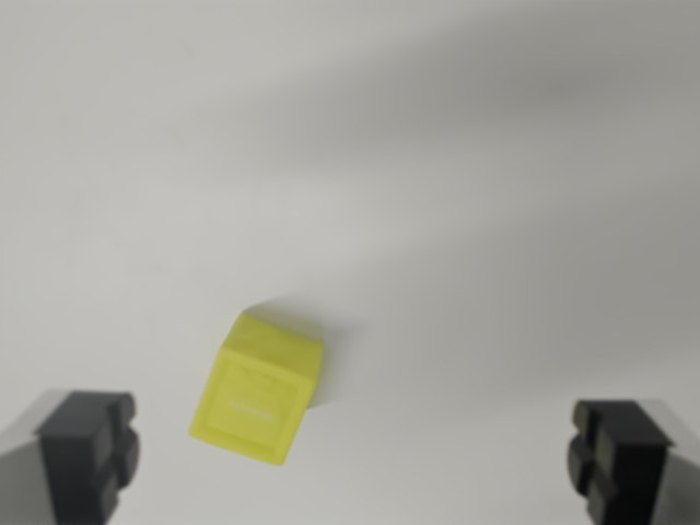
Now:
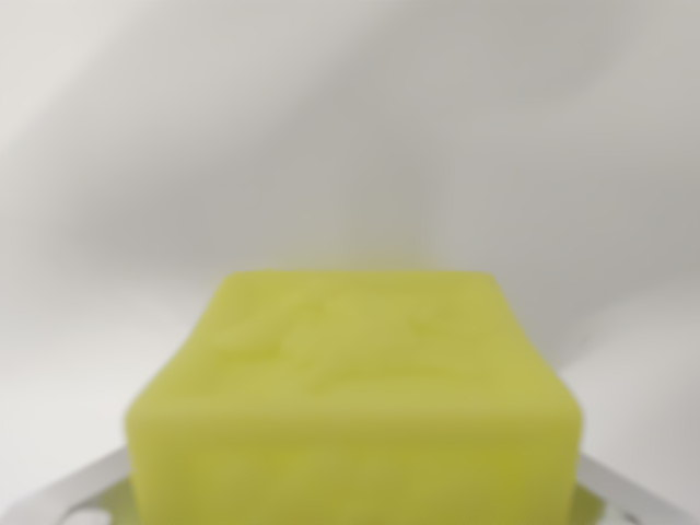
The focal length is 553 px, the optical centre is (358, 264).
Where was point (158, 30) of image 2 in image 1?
[244, 234]
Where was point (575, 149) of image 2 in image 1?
[367, 323]
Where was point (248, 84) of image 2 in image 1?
[267, 261]
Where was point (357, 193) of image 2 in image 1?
[290, 309]
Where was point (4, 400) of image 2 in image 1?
[124, 333]
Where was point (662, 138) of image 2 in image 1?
[396, 330]
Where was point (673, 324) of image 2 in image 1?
[383, 394]
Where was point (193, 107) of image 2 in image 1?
[245, 261]
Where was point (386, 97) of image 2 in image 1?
[311, 283]
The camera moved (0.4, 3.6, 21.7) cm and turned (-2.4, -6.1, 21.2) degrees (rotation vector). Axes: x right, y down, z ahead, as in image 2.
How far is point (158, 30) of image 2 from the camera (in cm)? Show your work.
Same point in image 1: (244, 234)
Lens distortion: small
With the camera's turn undone = (244, 234) rotated by (2.4, 6.1, -21.2) degrees = (296, 244)
Parallax in y = 244 − 30 = 214 px
Pixels from centre = 244 − 264 = -20 px
Depth = (focal length × move down − pixels from centre × move ahead) / parallax = (553 × 3.6 − (-20) × 21.7) / 214 = (1990.8 − (-434)) / 214 = 2424.8 / 214 = 11.3 cm
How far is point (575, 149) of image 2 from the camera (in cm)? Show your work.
Same point in image 1: (367, 323)
Lens distortion: small
With the camera's turn undone = (367, 323) rotated by (2.4, 6.1, -21.2) degrees = (441, 282)
Parallax in x = 441 − 575 = -134 px
Pixels from centre = 441 − 358 = 83 px
Depth = (focal length × move right − pixels from centre × move ahead) / parallax = (553 × 0.4 − 83 × 21.7) / (-134) = (221.2 − 1801.1) / (-134) = -1579.9 / (-134) = 11.8 cm
